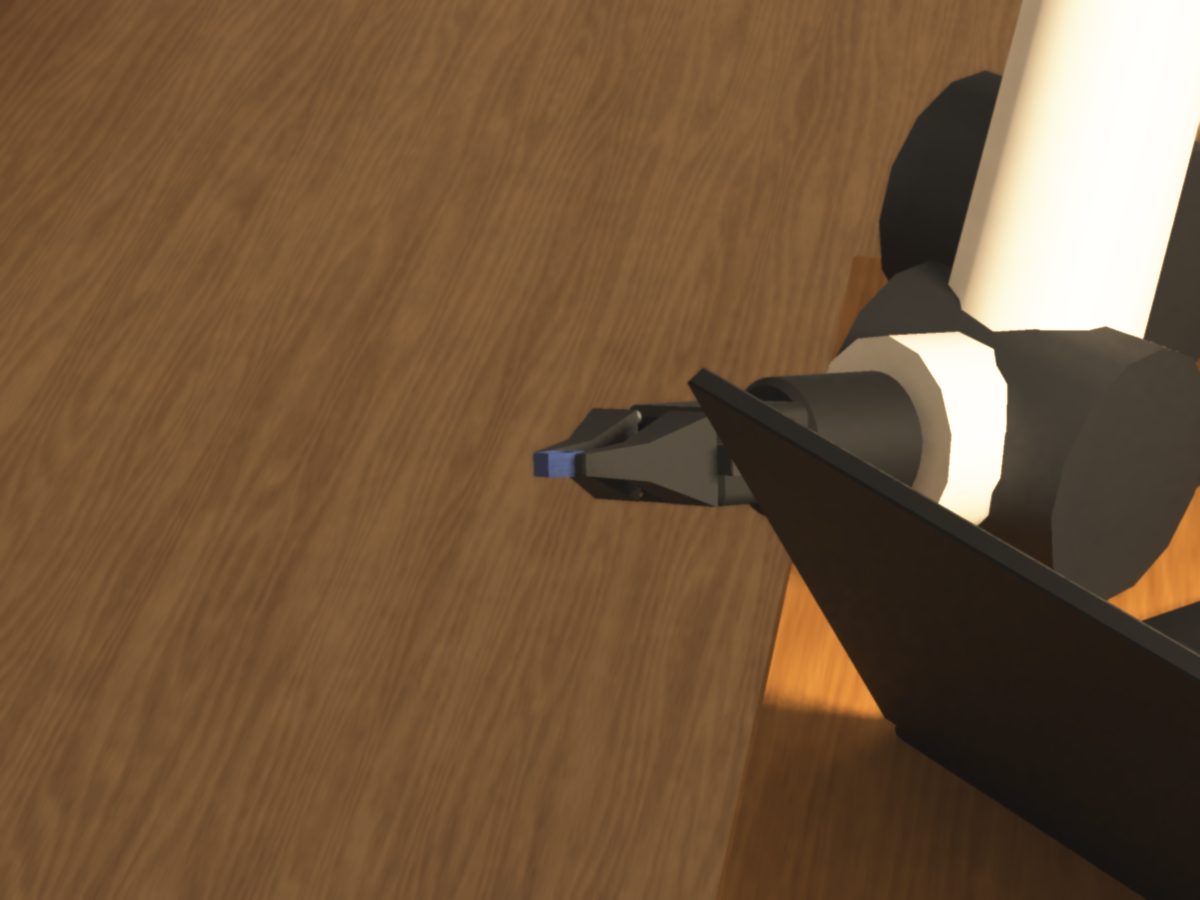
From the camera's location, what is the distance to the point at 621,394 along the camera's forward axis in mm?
3570

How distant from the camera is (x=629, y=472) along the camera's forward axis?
1.386 m

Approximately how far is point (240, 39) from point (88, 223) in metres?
0.559

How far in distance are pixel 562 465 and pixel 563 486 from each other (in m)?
2.009

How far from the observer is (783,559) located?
3290mm

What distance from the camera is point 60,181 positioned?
13.000 ft

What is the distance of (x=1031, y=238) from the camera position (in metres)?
1.497

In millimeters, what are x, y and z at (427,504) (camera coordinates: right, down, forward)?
(-147, 47, 3349)

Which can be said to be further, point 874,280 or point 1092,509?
point 874,280

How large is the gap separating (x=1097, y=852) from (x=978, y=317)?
0.250 m

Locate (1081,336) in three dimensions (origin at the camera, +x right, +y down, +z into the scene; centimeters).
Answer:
(18.3, -4.3, 148.7)

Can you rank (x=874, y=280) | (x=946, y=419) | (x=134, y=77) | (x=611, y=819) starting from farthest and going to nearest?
1. (x=134, y=77)
2. (x=611, y=819)
3. (x=874, y=280)
4. (x=946, y=419)

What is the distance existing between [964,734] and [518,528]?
1.968 m

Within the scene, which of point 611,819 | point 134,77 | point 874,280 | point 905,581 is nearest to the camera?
point 905,581

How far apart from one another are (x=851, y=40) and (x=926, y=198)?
9.561ft

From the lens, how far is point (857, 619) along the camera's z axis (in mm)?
1353

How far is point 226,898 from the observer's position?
9.097 feet

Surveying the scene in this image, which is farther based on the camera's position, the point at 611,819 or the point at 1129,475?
the point at 611,819

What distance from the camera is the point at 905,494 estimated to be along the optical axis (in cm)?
122.2

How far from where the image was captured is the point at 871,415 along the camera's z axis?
4.761ft

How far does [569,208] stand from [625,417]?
8.383 ft

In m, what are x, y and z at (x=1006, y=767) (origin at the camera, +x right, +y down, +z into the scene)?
(0.140, 0.109, 1.349)
